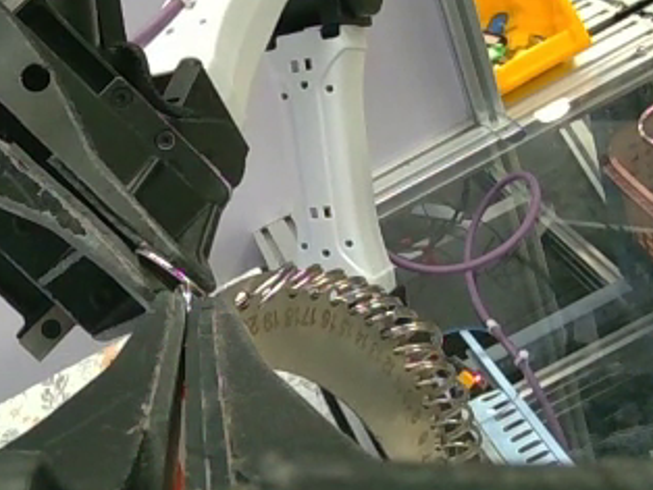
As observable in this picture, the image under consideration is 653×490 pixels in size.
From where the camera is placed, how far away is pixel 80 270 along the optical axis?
22.2 cm

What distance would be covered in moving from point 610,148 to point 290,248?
0.339 m

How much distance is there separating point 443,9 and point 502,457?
45.6 centimetres

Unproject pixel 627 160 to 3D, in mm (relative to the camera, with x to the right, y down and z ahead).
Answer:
(285, -82, 823)

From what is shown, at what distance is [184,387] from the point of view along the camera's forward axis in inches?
3.98

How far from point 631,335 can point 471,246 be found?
0.177 metres

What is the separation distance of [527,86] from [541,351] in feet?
1.250

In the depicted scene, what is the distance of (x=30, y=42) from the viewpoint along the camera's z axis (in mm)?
206

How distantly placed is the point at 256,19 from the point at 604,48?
63.4 centimetres

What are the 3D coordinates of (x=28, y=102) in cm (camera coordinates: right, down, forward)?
(-7.7, -3.7, 19.9)

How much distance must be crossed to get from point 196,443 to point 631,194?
0.768 metres

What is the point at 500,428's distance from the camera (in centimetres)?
65.7

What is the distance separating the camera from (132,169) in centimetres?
23.3

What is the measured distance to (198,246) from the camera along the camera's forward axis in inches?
9.22

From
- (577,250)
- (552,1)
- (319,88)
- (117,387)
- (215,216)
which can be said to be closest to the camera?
(117,387)

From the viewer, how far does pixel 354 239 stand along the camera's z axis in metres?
0.582

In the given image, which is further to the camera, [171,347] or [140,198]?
[140,198]

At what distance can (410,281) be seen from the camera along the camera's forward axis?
0.806m

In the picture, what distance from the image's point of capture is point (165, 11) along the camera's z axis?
42.1 cm

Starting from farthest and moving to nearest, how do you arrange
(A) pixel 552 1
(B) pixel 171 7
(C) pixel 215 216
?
(A) pixel 552 1, (B) pixel 171 7, (C) pixel 215 216

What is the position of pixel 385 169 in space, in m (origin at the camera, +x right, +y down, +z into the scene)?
(0.065, -0.087, 0.941)

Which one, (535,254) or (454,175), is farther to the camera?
(454,175)

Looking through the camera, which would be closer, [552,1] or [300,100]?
[300,100]
